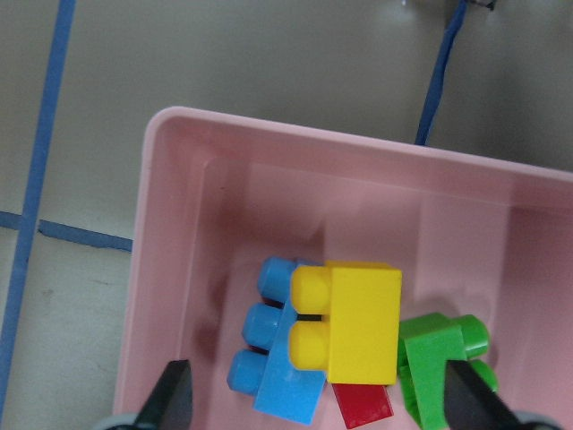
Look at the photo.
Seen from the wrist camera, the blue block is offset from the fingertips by 0.014m to the left.
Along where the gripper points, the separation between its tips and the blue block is 0.099m.
